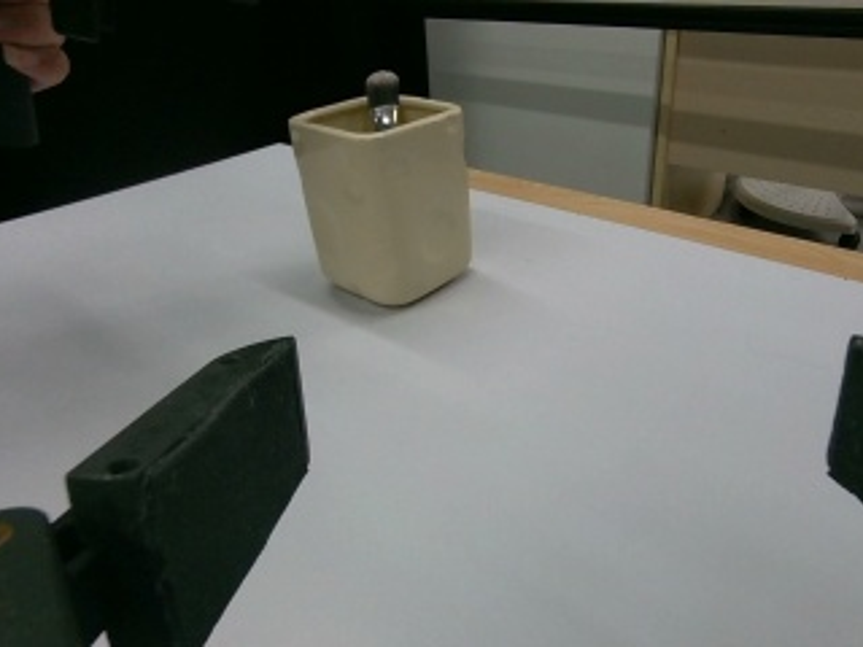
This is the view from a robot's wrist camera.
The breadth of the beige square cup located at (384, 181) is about 9.5 centimetres.
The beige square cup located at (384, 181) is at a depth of 30.7 centimetres.
